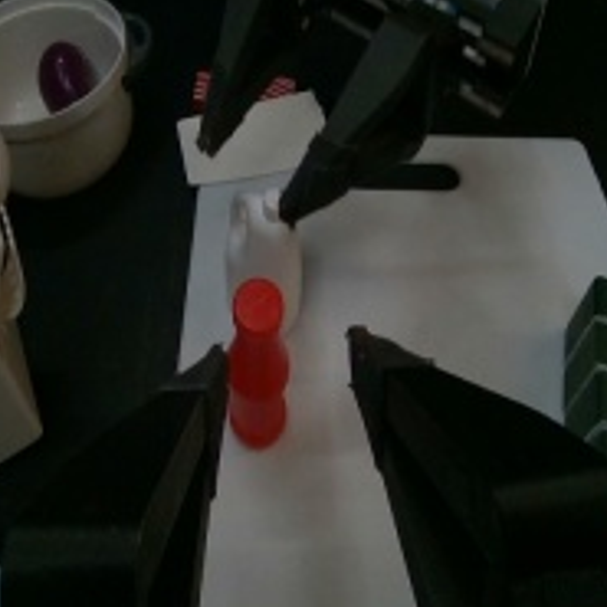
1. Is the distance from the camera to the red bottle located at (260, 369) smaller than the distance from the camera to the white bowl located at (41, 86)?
yes
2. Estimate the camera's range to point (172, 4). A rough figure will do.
47 cm
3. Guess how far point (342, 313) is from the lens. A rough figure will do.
32 cm
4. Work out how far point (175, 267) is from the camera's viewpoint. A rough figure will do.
33 cm
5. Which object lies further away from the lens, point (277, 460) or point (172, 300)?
point (172, 300)
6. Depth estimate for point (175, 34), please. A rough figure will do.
45 cm
